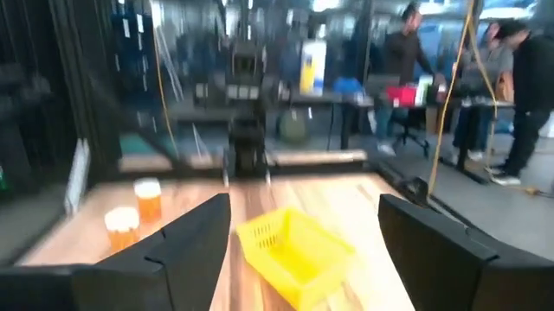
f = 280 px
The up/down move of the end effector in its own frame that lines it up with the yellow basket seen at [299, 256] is 10.2 inches down.
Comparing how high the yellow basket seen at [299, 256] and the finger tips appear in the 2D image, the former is lower.
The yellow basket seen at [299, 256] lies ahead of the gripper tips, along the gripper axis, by 10.8 inches.
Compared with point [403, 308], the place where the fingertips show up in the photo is higher.
